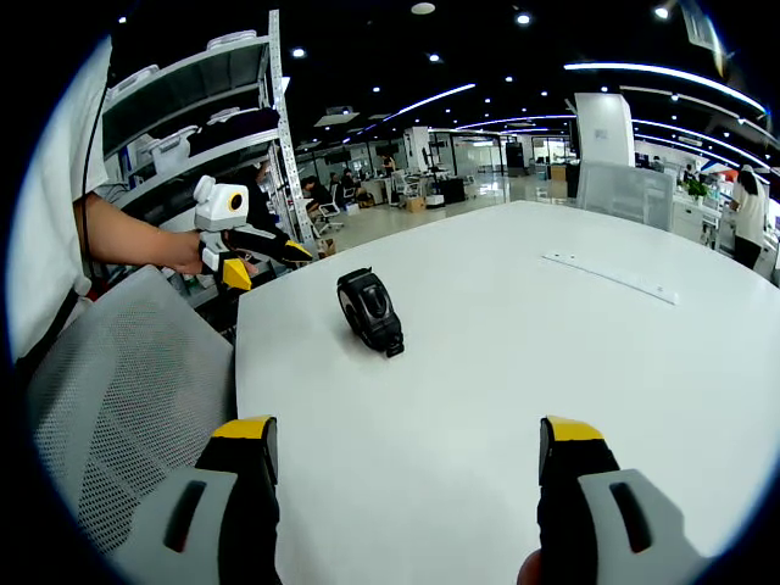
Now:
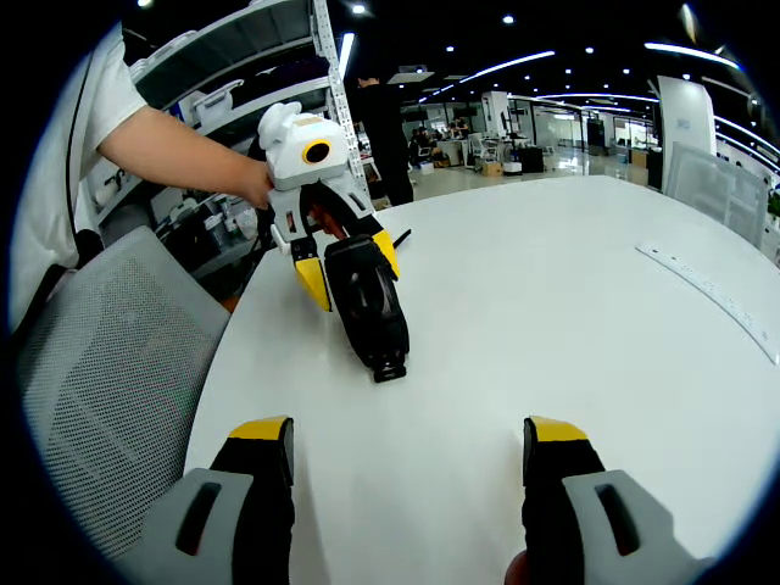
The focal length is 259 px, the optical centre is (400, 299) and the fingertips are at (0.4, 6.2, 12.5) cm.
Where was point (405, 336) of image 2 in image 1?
[400, 336]
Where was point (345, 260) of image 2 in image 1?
[362, 282]
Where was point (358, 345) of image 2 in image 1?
[374, 343]
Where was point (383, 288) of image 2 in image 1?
[385, 299]
